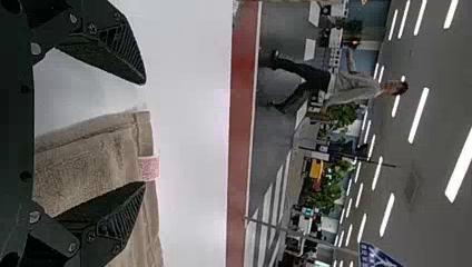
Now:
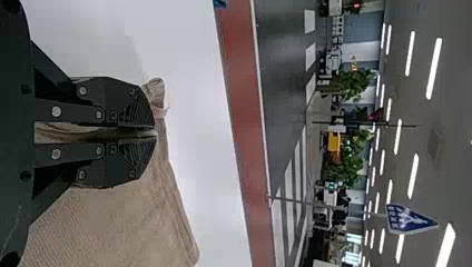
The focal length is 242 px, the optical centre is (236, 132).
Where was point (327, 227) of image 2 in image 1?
[298, 253]
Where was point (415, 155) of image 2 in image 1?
[392, 194]
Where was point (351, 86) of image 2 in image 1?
[339, 117]
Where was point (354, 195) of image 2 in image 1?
[328, 222]
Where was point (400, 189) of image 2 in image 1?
[373, 224]
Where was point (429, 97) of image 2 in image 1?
[411, 141]
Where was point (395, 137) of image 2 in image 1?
[375, 173]
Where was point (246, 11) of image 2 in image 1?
[252, 33]
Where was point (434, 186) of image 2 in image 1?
[406, 228]
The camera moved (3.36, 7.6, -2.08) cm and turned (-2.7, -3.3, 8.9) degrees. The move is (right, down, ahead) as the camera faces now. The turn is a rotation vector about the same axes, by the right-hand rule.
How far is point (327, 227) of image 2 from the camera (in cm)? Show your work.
In image 1: (298, 253)
Lens distortion: small
Corrected for the turn = (298, 253) rotated by (2.7, 3.3, -8.9) degrees = (329, 229)
Disparity in x = 329 - 327 = 2 px, too small to triangulate
Depth ~ 804.3 cm
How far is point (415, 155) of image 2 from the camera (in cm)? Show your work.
In image 1: (392, 194)
Lens distortion: small
Corrected for the turn = (392, 194) rotated by (2.7, 3.3, -8.9) degrees = (418, 158)
Disparity in x = 418 - 415 = 3 px, too small to triangulate
Depth ~ 601.7 cm
